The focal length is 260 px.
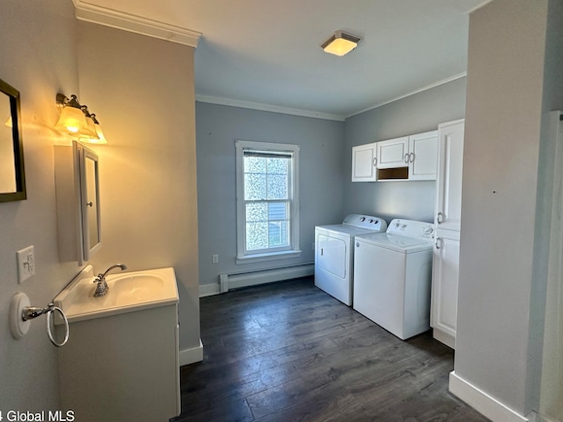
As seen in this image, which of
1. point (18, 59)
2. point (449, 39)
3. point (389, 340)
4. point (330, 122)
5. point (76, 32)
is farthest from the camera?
point (330, 122)

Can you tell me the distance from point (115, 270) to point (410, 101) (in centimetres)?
350

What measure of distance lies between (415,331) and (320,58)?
2.67m

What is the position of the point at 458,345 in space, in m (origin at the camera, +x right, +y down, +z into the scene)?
(1.19, 0.91, 1.81)

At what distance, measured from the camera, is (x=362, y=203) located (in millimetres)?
3950

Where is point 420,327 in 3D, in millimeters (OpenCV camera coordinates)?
(1332, 1112, 2555)

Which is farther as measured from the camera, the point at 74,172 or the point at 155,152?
the point at 155,152

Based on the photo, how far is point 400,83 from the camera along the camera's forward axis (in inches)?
111

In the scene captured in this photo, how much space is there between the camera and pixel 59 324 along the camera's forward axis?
4.00ft

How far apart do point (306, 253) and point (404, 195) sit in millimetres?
1645

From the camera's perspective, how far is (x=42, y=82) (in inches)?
44.4

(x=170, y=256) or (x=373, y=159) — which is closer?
(x=170, y=256)

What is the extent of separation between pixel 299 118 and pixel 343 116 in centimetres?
80

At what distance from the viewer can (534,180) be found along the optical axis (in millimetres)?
1392

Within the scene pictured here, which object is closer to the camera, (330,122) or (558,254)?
(558,254)

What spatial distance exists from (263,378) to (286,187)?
253cm

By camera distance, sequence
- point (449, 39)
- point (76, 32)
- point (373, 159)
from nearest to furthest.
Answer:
point (76, 32)
point (449, 39)
point (373, 159)

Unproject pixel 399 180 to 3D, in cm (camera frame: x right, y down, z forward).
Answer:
(138, -37, 308)

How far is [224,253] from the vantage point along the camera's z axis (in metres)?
3.50

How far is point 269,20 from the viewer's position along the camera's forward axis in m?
1.73

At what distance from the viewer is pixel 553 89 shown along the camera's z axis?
4.59 feet

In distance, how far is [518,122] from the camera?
144cm

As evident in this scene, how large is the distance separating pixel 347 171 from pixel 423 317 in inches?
94.1
